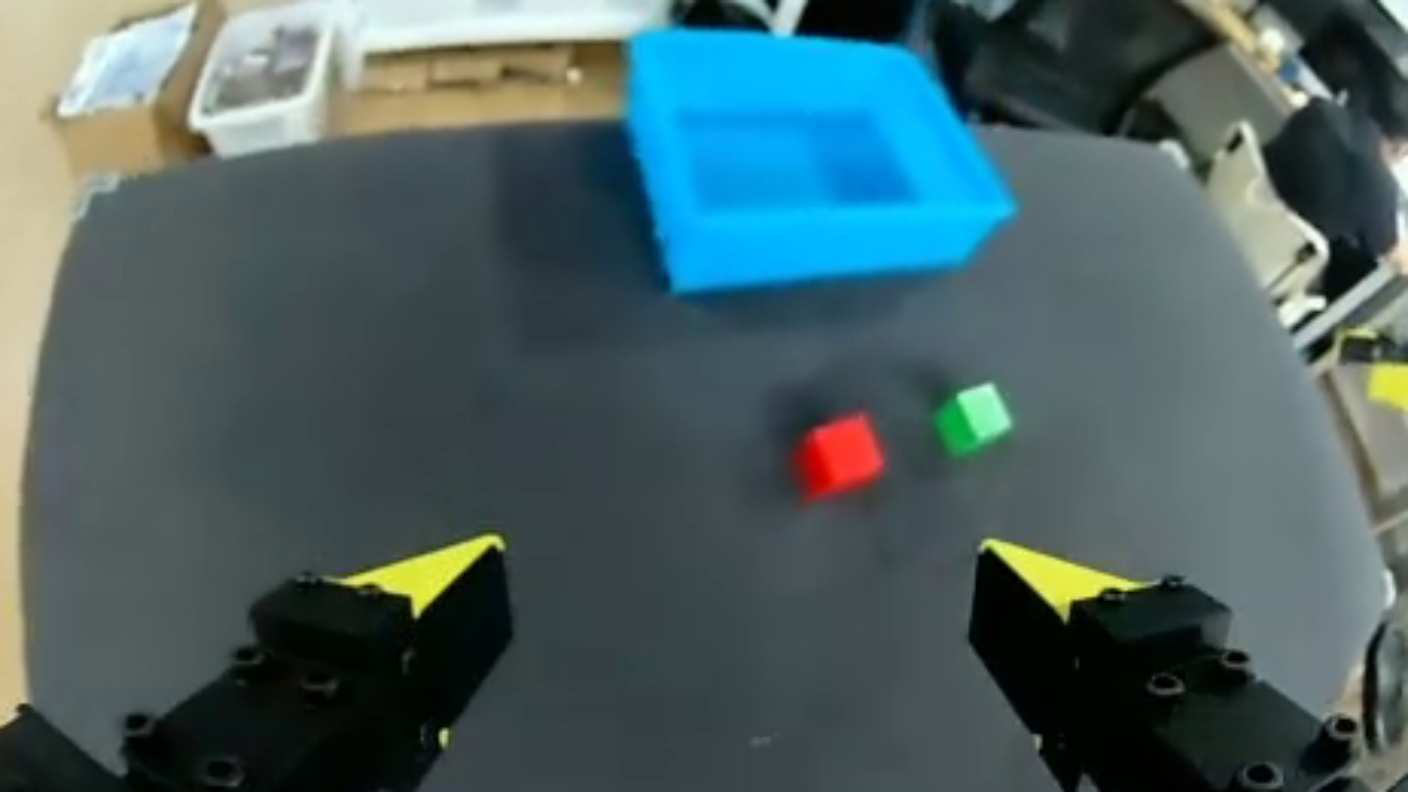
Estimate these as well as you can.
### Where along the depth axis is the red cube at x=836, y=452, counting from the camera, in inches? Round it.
12

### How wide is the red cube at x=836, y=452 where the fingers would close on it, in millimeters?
47

